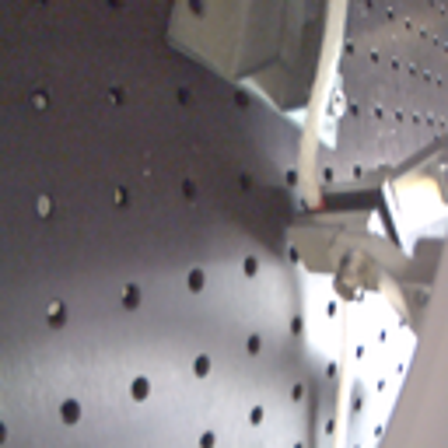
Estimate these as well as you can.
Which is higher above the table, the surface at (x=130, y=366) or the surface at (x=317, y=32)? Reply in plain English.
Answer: The surface at (x=317, y=32) is higher.
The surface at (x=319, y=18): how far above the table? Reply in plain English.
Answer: It's 2.5 cm up.
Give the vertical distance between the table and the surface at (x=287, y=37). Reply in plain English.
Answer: Its height is 2.9 cm.
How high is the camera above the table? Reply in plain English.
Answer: The camera is at 11.1 cm.
